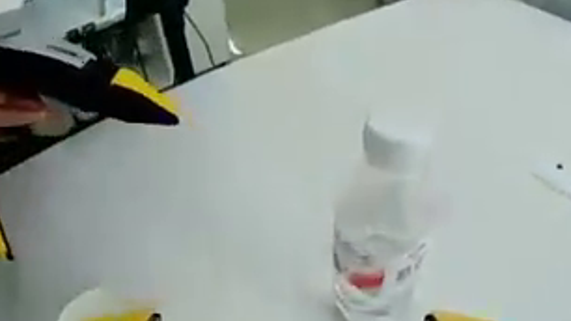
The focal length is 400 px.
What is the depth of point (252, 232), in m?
0.348
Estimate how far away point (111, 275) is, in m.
0.315
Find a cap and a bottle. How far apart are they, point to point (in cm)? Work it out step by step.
Cap: at (394, 139), depth ≈ 16.8 cm
Bottle: at (385, 208), depth ≈ 18.6 cm
Offset across the image ≈ 3.4 cm
Depth offset = 18.6 - 16.8 = 1.8 cm
Straight-line distance = √(offset across the image² + depth offset²) = √(3.4² + 1.8²) = 3.8 cm
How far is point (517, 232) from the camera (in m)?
0.312
